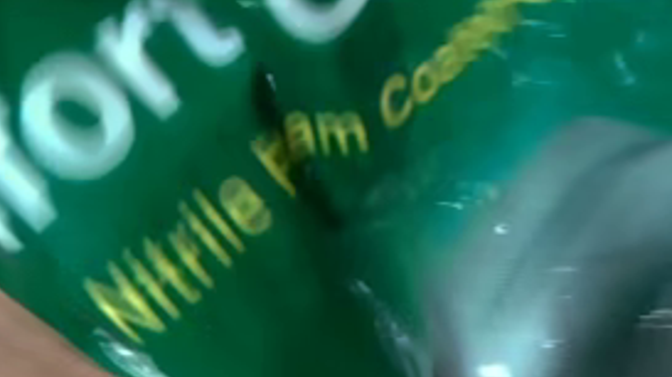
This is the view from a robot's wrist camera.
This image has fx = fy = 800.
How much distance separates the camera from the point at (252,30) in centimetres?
Roughly 8.7 cm
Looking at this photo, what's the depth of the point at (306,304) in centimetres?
Roughly 9.2 cm
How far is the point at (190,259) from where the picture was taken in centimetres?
Roughly 9.0 cm
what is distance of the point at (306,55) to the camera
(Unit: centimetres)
Roughly 8.9 cm
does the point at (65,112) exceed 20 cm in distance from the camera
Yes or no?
No
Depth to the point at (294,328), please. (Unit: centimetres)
Roughly 9.2 cm
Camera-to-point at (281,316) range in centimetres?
Roughly 9.1 cm
